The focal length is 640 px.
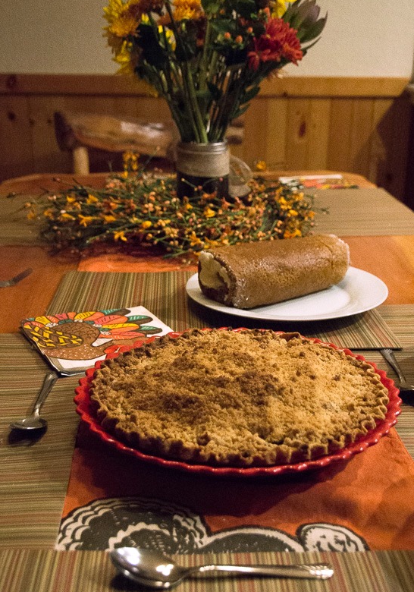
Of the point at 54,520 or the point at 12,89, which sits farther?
the point at 12,89

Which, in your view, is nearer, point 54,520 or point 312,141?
point 54,520

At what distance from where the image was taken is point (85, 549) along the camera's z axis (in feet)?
1.72

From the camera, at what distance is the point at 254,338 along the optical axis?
0.78 meters

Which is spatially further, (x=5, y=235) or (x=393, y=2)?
(x=393, y=2)

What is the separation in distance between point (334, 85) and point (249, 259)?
95.9 inches

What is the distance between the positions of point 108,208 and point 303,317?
65 centimetres

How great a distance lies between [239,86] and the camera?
4.63ft

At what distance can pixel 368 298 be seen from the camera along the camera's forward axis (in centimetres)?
105

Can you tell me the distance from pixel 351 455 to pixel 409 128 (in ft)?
10.2

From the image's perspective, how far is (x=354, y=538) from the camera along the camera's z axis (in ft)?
1.76

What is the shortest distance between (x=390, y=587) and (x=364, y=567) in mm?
26

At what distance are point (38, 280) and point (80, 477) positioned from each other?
2.19ft

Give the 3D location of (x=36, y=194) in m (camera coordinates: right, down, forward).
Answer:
(-0.50, -0.30, 1.87)

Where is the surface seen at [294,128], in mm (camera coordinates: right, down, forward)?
(457, -873, 3305)

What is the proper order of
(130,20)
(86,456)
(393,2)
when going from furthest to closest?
(393,2) > (130,20) > (86,456)

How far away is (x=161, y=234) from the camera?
1.42 m

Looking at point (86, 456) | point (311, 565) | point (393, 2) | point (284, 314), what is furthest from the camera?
point (393, 2)

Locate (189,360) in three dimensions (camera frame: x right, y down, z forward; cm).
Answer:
(-2, 7, 69)

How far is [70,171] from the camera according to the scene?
10.8 feet

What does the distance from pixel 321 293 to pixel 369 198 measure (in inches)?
33.9

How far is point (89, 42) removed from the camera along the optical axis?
9.93ft

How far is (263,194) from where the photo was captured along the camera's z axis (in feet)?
5.26
